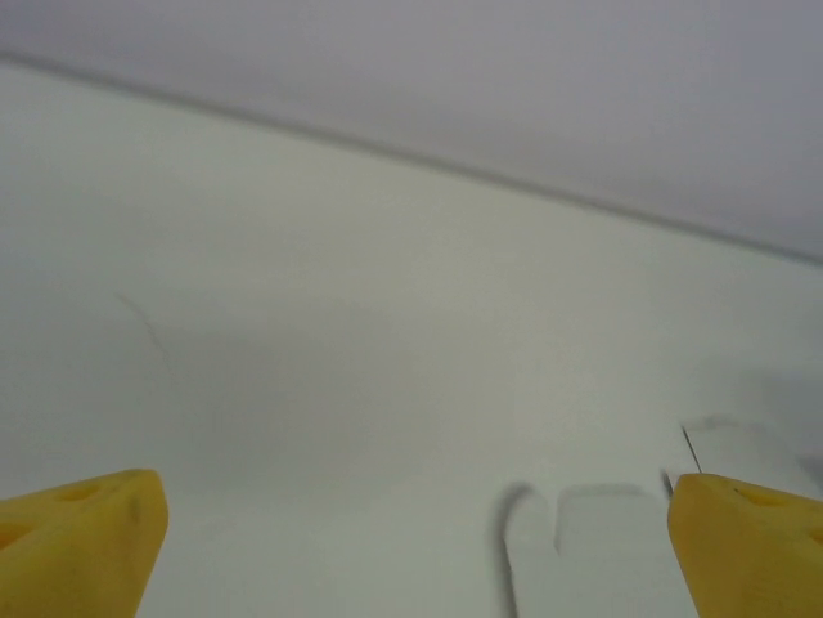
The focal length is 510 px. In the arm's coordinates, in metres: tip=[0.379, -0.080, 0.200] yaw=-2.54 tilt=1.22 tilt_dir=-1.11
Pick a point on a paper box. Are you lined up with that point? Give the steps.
Paper box: at (606, 547)
Spot straight below the gripper: below the image
Gap right in the image ≈ 0.186 m
Gap up in the image ≈ 0.059 m
Image right, in the arm's axes = (cos(yaw), sin(yaw)) = (cos(-2.54), sin(-2.54)) = (-0.824, -0.566)
Image up, in the arm's axes = (-sin(yaw), cos(yaw)) = (0.566, -0.824)
Move = gap right × image right + gap up × image up = 0.186 × (-0.824, -0.566) + 0.059 × (0.566, -0.824) = (-0.120, -0.154) m
Target = tip + move = (0.379, -0.080) + (-0.120, -0.154) = (0.259, -0.234) m
Distance to move = √((-0.120)² + (-0.154)²) = 0.195 m
Lined up (within 0.02 m)? 0.195 ≥ 0.02, so no
